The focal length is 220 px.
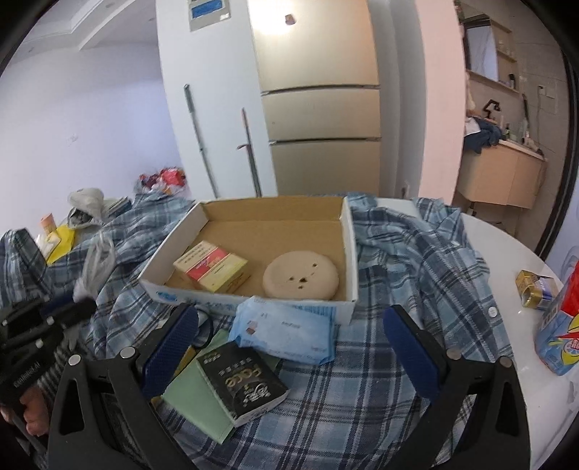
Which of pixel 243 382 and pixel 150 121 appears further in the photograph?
pixel 150 121

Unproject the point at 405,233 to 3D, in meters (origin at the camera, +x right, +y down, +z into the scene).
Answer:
(0.140, -0.010, 0.242)

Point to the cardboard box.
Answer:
(347, 253)

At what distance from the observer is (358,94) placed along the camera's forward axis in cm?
75.9

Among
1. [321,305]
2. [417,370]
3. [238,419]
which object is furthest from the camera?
[321,305]

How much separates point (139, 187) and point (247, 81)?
2098 millimetres

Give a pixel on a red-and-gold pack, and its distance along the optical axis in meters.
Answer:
(212,266), 0.247 meters

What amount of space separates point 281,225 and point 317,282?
13.8 centimetres

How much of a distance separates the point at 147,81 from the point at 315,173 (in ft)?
10.19

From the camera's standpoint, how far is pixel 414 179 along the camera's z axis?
109.3 centimetres

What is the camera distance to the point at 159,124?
8.366 ft

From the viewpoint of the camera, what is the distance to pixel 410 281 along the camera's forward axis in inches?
8.26

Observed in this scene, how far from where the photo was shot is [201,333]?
199 millimetres

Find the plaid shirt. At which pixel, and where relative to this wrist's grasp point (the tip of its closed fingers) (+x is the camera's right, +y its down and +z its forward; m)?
(416, 260), offset (0.143, -0.015, 0.093)

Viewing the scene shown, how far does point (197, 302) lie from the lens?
20.9 centimetres

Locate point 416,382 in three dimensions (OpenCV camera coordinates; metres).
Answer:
(0.049, 0.054, 0.062)

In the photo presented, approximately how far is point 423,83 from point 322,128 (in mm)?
591

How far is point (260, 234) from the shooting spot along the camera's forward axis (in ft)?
1.06

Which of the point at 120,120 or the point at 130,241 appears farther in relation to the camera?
the point at 120,120

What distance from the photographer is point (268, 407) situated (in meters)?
0.13
